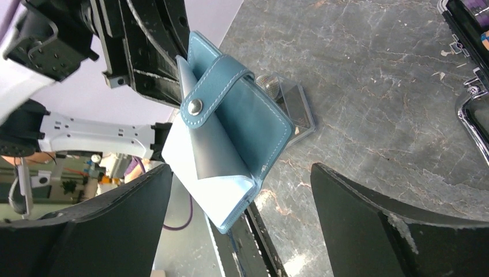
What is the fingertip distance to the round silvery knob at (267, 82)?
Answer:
14.6 inches
